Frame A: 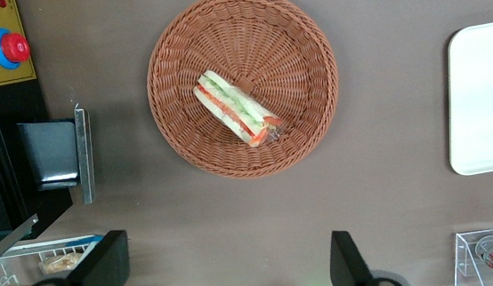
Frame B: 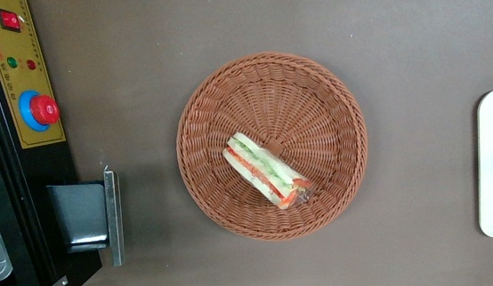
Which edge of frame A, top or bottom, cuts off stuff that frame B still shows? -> top
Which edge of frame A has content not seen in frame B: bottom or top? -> bottom
